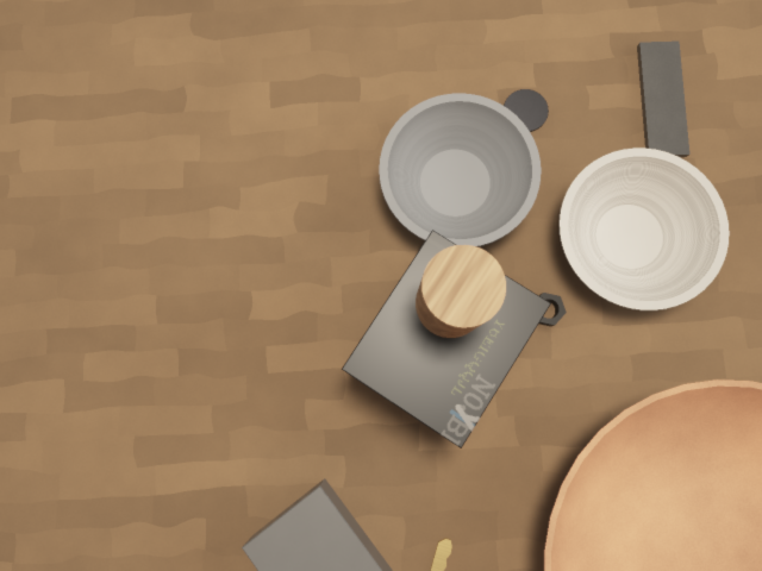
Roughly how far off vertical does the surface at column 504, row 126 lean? About 33 deg.
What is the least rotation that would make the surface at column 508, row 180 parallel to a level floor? About 49 deg.
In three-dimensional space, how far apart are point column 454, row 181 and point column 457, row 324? About 147 mm.
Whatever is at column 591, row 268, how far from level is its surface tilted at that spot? About 46 deg.
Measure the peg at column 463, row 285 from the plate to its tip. About 50 mm.
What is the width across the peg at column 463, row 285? About 31 mm.
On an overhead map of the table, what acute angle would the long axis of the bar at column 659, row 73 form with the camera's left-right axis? About 89 deg.
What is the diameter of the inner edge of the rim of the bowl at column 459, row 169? About 76 mm.
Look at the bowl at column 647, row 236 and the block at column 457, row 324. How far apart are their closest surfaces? About 32 mm.
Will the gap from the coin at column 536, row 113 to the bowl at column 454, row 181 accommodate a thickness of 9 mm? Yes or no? Yes.
